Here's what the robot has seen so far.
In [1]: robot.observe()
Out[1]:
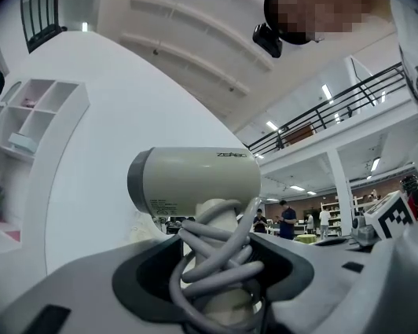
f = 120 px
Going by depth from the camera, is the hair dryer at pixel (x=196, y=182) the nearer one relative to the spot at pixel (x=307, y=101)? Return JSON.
{"value": true}
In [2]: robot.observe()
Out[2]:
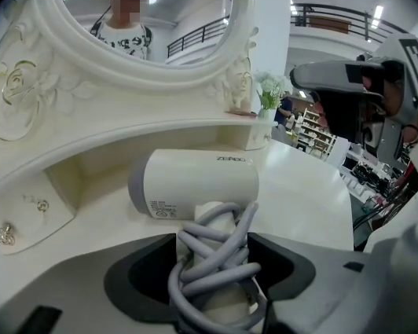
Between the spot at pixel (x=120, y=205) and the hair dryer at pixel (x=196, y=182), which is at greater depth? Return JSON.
{"value": "spot at pixel (x=120, y=205)"}
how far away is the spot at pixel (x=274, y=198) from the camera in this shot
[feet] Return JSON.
{"value_ft": 0.6}
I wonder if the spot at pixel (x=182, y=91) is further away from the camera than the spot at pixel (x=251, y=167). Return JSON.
{"value": true}
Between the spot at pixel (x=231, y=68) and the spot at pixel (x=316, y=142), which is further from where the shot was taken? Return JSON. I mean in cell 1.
{"value": "spot at pixel (x=231, y=68)"}
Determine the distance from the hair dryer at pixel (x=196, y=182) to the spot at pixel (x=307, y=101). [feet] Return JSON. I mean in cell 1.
{"value_ft": 20.1}
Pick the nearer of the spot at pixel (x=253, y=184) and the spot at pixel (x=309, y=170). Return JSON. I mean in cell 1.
{"value": "spot at pixel (x=253, y=184)"}
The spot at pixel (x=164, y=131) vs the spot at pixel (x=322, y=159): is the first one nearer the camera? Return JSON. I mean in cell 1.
{"value": true}
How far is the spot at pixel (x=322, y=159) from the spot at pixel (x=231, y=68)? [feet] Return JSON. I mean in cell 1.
{"value_ft": 15.0}
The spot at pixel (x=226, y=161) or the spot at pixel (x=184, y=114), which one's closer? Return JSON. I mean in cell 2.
{"value": "spot at pixel (x=226, y=161)"}
